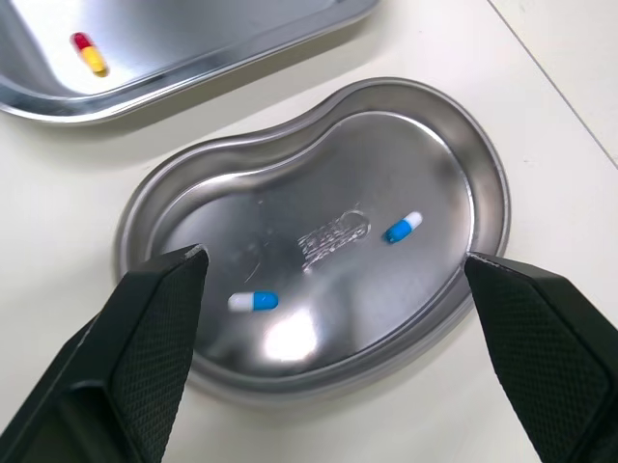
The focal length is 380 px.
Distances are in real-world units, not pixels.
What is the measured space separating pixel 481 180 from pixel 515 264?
0.111m

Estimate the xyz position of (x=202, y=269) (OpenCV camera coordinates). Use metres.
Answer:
(-0.028, 0.010, 0.097)

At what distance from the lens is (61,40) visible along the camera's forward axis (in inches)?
7.07

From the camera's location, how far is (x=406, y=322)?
17.4cm

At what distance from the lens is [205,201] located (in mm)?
175

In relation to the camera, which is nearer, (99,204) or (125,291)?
(125,291)

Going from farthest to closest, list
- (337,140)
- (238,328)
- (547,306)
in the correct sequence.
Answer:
(337,140) → (238,328) → (547,306)

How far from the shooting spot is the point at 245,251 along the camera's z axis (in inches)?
6.84

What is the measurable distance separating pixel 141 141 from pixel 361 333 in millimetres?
135

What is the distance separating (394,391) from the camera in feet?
0.554

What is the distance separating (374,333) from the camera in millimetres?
173

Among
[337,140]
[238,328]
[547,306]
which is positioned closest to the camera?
[547,306]

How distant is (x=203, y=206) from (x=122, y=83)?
7.2 cm

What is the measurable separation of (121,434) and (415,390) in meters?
0.142

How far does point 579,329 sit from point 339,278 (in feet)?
0.400

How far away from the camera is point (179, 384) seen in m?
0.077

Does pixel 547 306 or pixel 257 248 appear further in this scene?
pixel 257 248

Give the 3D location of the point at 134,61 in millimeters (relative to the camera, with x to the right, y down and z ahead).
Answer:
(-86, -84, 183)

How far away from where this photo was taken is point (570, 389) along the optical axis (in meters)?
0.063

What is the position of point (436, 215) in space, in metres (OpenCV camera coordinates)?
(0.064, -0.009, 0.191)

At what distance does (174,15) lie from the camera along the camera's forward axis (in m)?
0.193

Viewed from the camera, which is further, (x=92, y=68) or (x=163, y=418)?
(x=92, y=68)

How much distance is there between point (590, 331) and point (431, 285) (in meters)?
0.121
